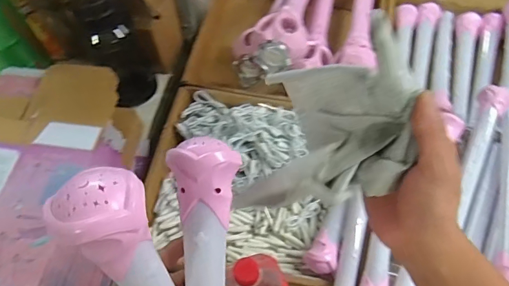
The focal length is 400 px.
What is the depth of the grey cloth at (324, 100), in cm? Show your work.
Edges: (373, 10), (373, 196)
True size ~ 13.6 cm
Apparent size = 196 - 10 = 186 px
Distance from the camera = focal length * true size / apparent size = 400 * 13.6 / 186 = 29.2 cm
